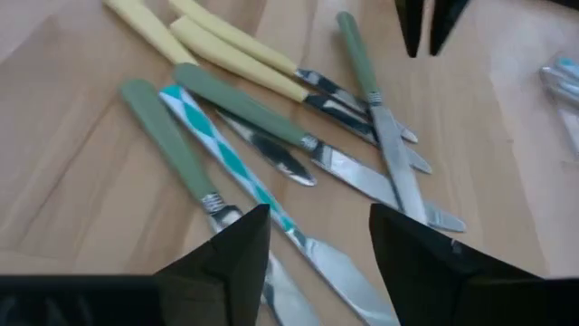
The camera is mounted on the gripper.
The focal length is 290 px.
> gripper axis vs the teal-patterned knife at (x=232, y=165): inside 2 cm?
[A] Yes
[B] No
B
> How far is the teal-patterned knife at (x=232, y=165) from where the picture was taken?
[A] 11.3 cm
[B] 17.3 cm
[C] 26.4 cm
B
